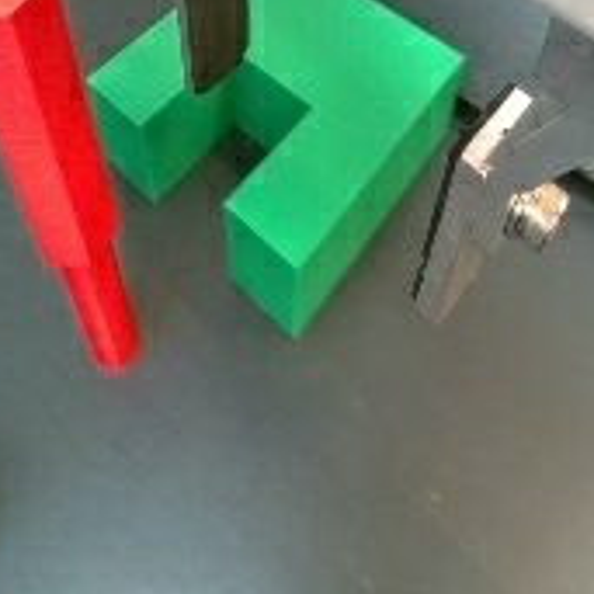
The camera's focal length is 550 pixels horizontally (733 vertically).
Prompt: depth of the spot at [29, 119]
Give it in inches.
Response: The spot at [29, 119] sits about 4.2 in away.

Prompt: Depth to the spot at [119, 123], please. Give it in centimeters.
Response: 19.1 cm from the camera.

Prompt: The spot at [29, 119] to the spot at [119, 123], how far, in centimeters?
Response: Just about 8.6 cm.

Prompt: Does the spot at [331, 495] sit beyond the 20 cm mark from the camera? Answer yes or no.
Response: No

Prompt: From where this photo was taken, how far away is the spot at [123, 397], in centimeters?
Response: Maybe 17.1 cm.

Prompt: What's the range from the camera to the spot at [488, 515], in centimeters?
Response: The camera is 16.0 cm from the spot at [488, 515].

